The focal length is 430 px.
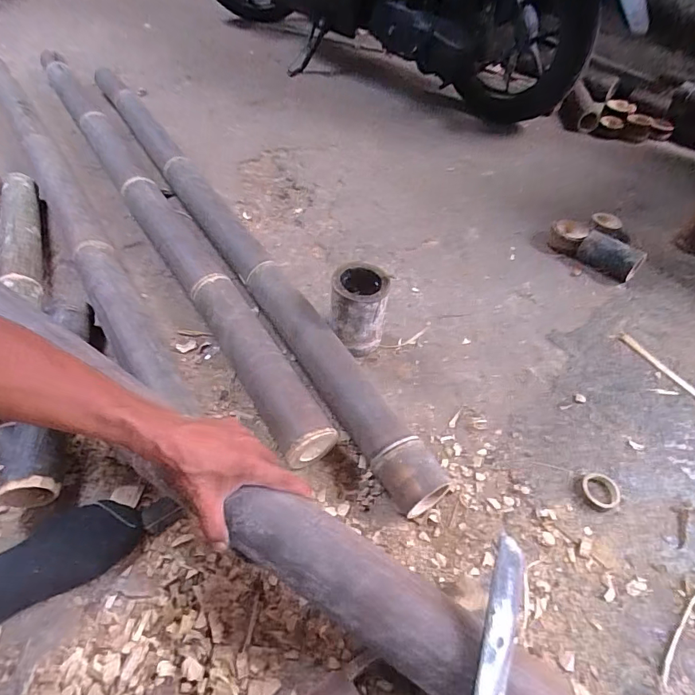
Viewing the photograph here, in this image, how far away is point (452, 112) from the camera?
1522 mm

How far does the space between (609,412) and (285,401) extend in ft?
1.81

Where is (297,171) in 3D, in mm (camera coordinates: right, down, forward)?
(-144, -509, 1249)

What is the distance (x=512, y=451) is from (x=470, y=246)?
1.736ft

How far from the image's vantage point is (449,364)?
2.606 ft

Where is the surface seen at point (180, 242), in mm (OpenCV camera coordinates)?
(-337, -212, 873)

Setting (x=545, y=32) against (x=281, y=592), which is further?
(x=545, y=32)

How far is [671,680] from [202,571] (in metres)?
0.57

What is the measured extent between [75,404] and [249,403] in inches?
13.33

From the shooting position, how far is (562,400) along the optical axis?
75.3 centimetres

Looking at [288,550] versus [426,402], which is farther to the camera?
[426,402]

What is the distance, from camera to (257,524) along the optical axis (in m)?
0.45

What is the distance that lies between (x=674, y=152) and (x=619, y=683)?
4.436 feet

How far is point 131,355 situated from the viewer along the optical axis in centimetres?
67.4

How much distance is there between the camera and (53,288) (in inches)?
34.75

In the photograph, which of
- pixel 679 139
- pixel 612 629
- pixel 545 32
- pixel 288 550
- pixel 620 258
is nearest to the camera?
pixel 288 550

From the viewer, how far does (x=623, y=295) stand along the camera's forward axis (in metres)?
0.94

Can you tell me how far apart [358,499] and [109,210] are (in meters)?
0.92

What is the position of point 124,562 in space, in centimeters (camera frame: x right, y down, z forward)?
(-28.3, 27.4, 54.9)

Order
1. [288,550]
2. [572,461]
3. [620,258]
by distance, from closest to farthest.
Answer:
1. [288,550]
2. [572,461]
3. [620,258]

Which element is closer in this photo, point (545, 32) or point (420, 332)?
point (420, 332)

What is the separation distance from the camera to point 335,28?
5.540 ft

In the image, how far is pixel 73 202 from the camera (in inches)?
36.78
